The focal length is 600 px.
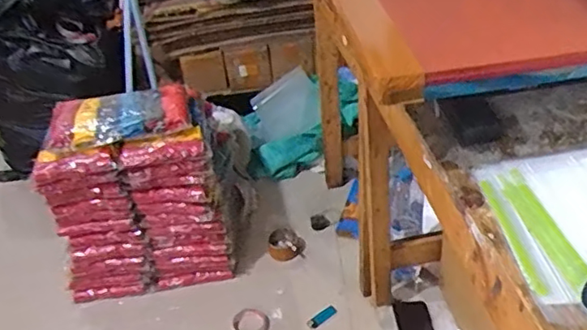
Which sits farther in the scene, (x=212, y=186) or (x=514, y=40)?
(x=212, y=186)

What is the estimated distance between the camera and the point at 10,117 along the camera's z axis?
68.11 inches

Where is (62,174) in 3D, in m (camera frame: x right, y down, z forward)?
(-0.500, 0.021, 1.329)

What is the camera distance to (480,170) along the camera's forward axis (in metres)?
0.705

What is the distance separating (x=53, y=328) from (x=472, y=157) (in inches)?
45.81

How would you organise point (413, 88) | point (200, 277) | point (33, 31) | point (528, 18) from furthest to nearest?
point (33, 31), point (200, 277), point (528, 18), point (413, 88)

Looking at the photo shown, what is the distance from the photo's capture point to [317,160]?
6.177ft

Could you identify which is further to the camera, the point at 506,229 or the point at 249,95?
the point at 249,95

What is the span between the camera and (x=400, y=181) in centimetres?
143.6

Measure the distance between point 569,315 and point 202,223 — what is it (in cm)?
105.9

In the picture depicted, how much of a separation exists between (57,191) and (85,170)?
92 mm

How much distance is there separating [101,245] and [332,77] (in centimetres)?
74.3

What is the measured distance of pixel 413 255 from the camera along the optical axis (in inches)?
55.04

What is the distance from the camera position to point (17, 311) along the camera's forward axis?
1.500 metres

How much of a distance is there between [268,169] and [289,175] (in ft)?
0.226

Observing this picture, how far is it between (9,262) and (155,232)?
15.96 inches

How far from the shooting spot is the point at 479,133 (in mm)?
746

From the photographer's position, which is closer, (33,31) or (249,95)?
(33,31)

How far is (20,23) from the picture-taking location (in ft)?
5.588

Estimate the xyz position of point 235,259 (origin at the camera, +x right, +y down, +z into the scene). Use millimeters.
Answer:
(-148, 243, 1552)

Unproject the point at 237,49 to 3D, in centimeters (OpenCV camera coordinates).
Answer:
(-18.3, -38.0, 200.5)

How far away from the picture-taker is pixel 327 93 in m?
1.691

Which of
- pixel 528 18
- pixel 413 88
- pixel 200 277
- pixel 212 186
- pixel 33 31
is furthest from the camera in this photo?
pixel 33 31
